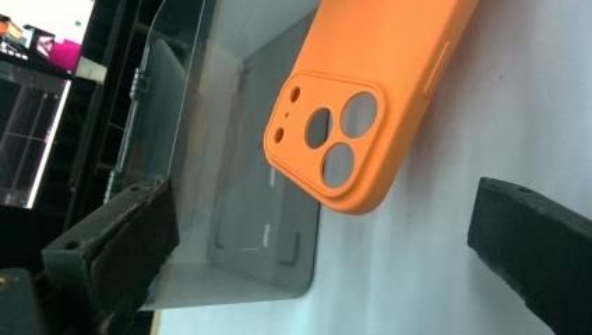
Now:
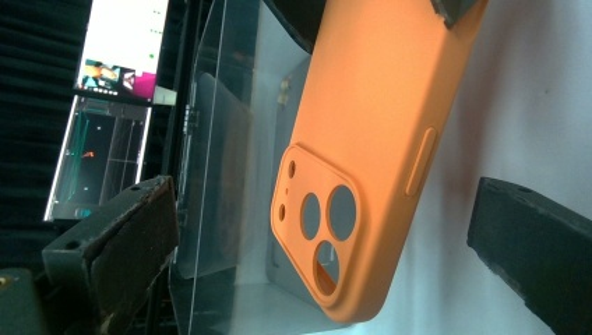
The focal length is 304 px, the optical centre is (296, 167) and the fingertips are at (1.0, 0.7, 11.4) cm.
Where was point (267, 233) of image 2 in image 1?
[211, 213]
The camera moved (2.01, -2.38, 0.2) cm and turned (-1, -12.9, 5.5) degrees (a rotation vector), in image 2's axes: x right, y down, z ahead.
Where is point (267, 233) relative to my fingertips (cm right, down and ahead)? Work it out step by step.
In image 1: (211, 213)
Lens distortion: small
With the camera's turn undone = (211, 213) rotated by (1, 12.9, -5.5) degrees = (286, 211)
Parallax in y = 211 - 233 = -22 px
Pixels from centre = 211 - 167 = 44 px
Depth = (focal length * move down - pixels from centre * move ahead) / parallax = (304 * (-2.38) - 44 * 0.2) / (-22) = (-723.52 - 8.8) / (-22) = -732.32 / (-22) = 33.3 cm
Right of the camera = (x - centre x) * depth / focal length = (267 - 296) * 33.3 / 304 = -3.2 cm
Down from the camera = (y - centre y) * depth / focal length = (233 - 167) * 33.3 / 304 = 7.2 cm
From the fingertips = (right, down, depth) - fingertips = (-3.2, 7.2, 33.3) - (1.0, 0.7, 11.4) = (-4.2, 6.5, 21.9) cm
Between the fingers? no
